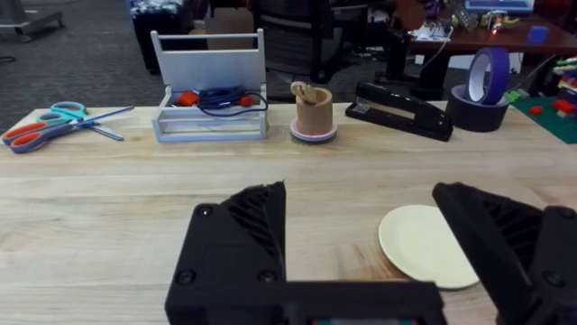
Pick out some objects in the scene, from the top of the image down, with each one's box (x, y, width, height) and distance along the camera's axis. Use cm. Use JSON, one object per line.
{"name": "black office chair", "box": [252, 0, 92, 84], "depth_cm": 183.1}
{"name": "white wooden box", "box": [151, 29, 117, 113], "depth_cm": 58.5}
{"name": "blue tape roll", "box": [465, 48, 44, 57], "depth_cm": 52.4}
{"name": "scissors", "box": [290, 81, 26, 24], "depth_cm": 49.7}
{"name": "black stapler", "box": [345, 83, 108, 59], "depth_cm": 54.9}
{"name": "black tape roll", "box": [445, 85, 64, 47], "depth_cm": 55.9}
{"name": "dark blue cable", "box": [197, 87, 72, 30], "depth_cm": 56.5}
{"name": "wooden cup", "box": [296, 88, 37, 47], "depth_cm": 52.1}
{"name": "green lego baseplate", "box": [511, 98, 66, 46], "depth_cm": 56.1}
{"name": "scissors", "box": [37, 101, 87, 40], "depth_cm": 62.3}
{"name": "scissors", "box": [2, 107, 132, 46], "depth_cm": 54.8}
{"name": "pink round coaster", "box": [290, 118, 47, 25], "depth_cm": 54.3}
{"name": "cream round plate", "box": [379, 205, 100, 84], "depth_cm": 37.4}

